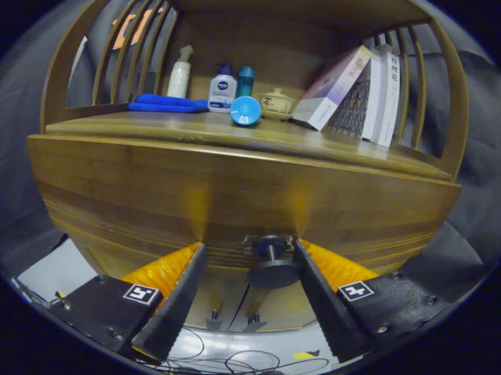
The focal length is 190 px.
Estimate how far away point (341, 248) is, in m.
0.151
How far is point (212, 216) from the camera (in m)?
0.127
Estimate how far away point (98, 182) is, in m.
0.114
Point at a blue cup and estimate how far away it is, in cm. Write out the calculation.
Pixel: (245, 107)
Endpoints: (230, 110), (261, 110)
Apparent span = 261 - 230 = 31 px
True span ≈ 3.0 cm
Depth = focal length * true span / apparent span = 190 * 3.0 / 31 = 18.4 cm
